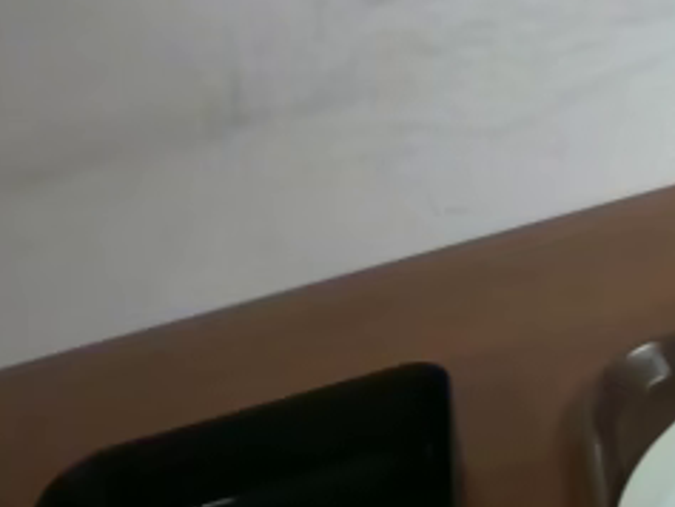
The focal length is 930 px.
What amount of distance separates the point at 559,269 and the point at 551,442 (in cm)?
17.0

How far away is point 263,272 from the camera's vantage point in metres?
0.663

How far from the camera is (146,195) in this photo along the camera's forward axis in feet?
2.125

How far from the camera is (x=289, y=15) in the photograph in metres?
0.587

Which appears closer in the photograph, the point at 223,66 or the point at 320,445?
the point at 320,445

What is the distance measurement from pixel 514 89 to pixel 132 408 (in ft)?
0.994

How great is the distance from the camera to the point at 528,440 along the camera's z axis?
0.406 m

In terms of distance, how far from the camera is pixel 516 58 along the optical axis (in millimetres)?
580

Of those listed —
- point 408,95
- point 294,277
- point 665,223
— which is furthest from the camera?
point 294,277

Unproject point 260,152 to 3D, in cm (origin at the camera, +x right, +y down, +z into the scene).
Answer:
(-4.5, -6.4, 62.6)

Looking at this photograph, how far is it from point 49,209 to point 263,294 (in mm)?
143

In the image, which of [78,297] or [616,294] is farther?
[78,297]

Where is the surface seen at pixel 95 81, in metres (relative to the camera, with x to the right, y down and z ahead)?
(-0.141, -0.103, 0.619)

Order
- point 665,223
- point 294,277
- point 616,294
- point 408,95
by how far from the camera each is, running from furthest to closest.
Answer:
point 294,277 > point 408,95 > point 665,223 > point 616,294

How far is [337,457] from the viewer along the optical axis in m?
0.431

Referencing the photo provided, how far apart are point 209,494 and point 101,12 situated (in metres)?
0.306

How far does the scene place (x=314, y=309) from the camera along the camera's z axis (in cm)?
62.0

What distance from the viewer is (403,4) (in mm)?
575

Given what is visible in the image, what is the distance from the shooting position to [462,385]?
18.49 inches

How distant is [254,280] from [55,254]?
0.129 m

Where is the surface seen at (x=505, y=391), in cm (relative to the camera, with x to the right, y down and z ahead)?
(8.2, 6.8, 44.9)

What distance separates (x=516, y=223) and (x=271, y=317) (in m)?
0.174
